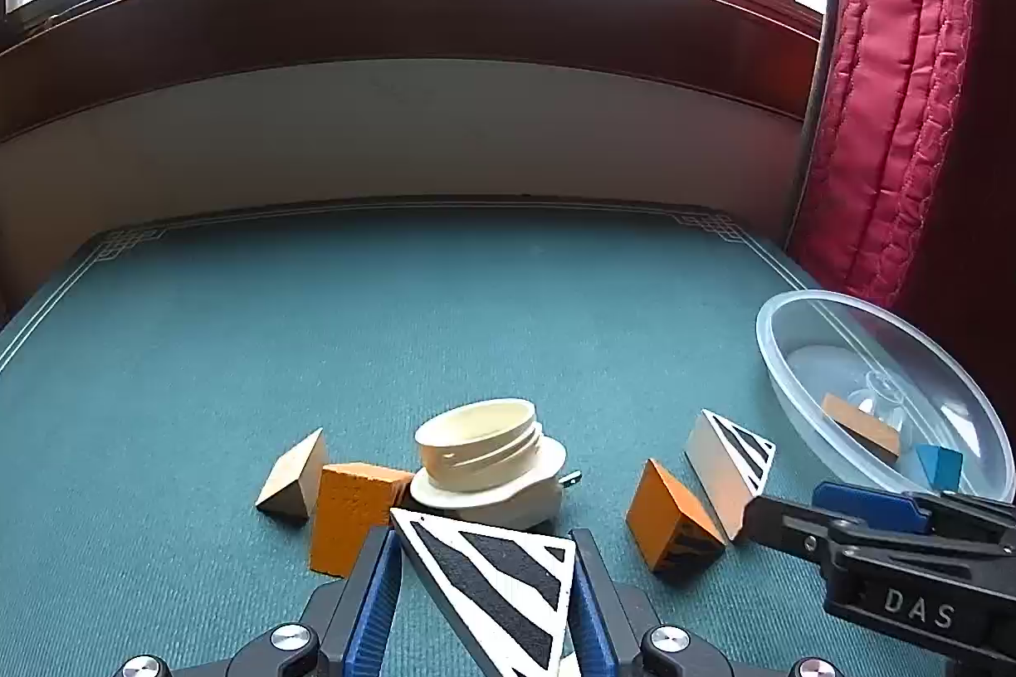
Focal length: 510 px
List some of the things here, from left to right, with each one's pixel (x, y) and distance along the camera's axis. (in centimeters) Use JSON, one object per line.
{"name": "natural wood triangular block", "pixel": [290, 489], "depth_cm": 19.8}
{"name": "orange block", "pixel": [354, 498], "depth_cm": 19.1}
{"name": "cream plastic jar lid", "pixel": [486, 445], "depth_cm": 18.9}
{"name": "orange block", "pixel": [668, 523], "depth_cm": 18.2}
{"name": "natural wood triangular block", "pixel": [732, 463], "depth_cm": 20.7}
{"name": "brown wooden block", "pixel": [881, 440], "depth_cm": 24.0}

